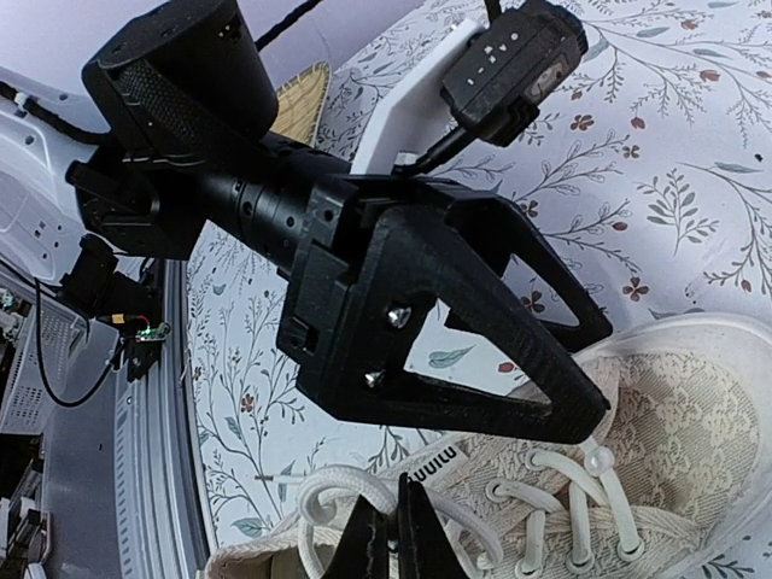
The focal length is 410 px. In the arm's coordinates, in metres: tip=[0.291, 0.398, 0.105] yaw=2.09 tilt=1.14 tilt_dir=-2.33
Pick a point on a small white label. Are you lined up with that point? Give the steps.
Small white label: pixel (449, 457)
Going straight down, the gripper lands at: (451, 504)
Gap right in the picture ~ -0.002 m
Gap up in the picture ~ 0.016 m
Picture right, in the arm's axes = (cos(yaw), sin(yaw)) = (cos(2.09), sin(2.09)) = (-0.496, 0.868)
Picture up, in the arm's axes = (-sin(yaw), cos(yaw)) = (-0.868, -0.496)
Move = gap right * picture right + gap up * picture up = -0.002 * (-0.496, 0.868) + 0.016 * (-0.868, -0.496) = (-0.013, -0.010) m
Target = tip + move = (0.291, 0.398) + (-0.013, -0.010) = (0.278, 0.388) m
Length of the move = sqrt((-0.013)**2 + (-0.010)**2) = 0.016 m
Lined up (within 0.02 m)? 0.016 < 0.02, so yes
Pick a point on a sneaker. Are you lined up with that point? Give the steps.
Sneaker: pixel (499, 507)
Going straight down, the gripper lands at: (451, 504)
Gap right in the picture ~ 0.015 m
Gap up in the picture ~ -0.003 m
Picture right, in the arm's axes = (cos(yaw), sin(yaw)) = (cos(2.09), sin(2.09)) = (-0.496, 0.868)
Picture up, in the arm's axes = (-sin(yaw), cos(yaw)) = (-0.868, -0.496)
Move = gap right * picture right + gap up * picture up = 0.015 * (-0.496, 0.868) + (-0.003) * (-0.868, -0.496) = (-0.005, 0.015) m
Target = tip + move = (0.291, 0.398) + (-0.005, 0.015) = (0.286, 0.413) m
Length of the move = sqrt((-0.005)**2 + 0.015**2) = 0.016 m
Lined up (within 0.02 m)? 0.016 < 0.02, so yes
